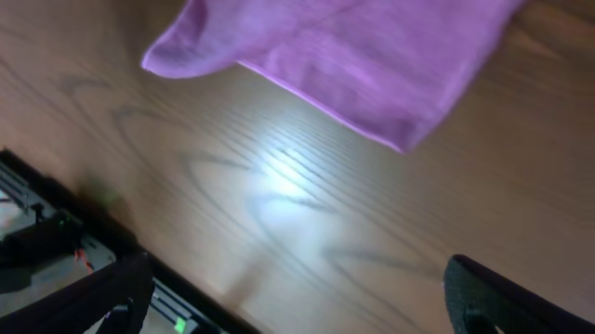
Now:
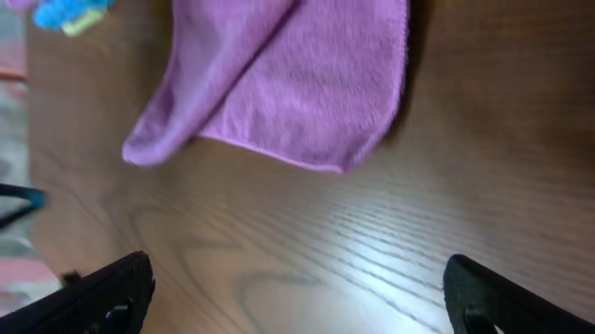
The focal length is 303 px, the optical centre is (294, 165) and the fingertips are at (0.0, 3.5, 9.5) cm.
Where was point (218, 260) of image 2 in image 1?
[232, 176]
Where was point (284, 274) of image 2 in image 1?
[304, 201]
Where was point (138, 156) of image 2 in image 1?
[162, 68]
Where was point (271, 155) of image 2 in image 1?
[321, 109]
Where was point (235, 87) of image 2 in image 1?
[297, 35]
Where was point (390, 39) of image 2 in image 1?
[460, 56]
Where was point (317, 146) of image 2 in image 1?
[367, 116]
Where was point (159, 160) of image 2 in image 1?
[188, 77]
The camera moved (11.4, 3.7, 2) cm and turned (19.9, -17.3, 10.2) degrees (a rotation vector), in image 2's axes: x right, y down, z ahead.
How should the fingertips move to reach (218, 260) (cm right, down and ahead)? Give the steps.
Same point in image 1: (232, 176)
Lens distortion: small
With the camera's turn undone = (232, 176) rotated by (-19.9, 17.3, -10.2) degrees = (337, 290)
Disparity in x = 337 - 218 = 119 px
Pixels from centre = 337 - 294 = 43 px
Depth = (focal length * move right - pixels from centre * move ahead) / disparity = (303 * 11.4 - 43 * 2) / 119 = (3454.2 - 86) / 119 = 3368.2 / 119 = 28.3 cm
Right of the camera = (x - centre x) * depth / focal length = (218 - 294) * 28.3 / 303 = -7.1 cm
Down from the camera = (y - centre y) * depth / focal length = (260 - 165) * 28.3 / 303 = 8.9 cm
Offset = (right, down, depth) - fingertips = (-7.1, 8.9, 28.3) - (0.0, 3.5, 9.5) = (-7.1, 5.4, 18.8) cm
Between the fingers? no
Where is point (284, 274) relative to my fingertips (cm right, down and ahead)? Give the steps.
Same point in image 1: (304, 201)
Lens distortion: small
With the camera's turn undone = (304, 201) rotated by (-19.9, 17.3, -10.2) degrees = (425, 312)
Disparity in x = 425 - 284 = 141 px
Pixels from centre = 425 - 294 = 131 px
Depth = (focal length * move right - pixels from centre * move ahead) / disparity = (303 * 11.4 - 131 * 2) / 141 = (3454.2 - 262) / 141 = 3192.2 / 141 = 22.6 cm
Right of the camera = (x - centre x) * depth / focal length = (284 - 294) * 22.6 / 303 = -0.7 cm
Down from the camera = (y - centre y) * depth / focal length = (274 - 165) * 22.6 / 303 = 8.1 cm
Offset = (right, down, depth) - fingertips = (-0.7, 8.1, 22.6) - (0.0, 3.5, 9.5) = (-0.7, 4.6, 13.1) cm
Between the fingers? no
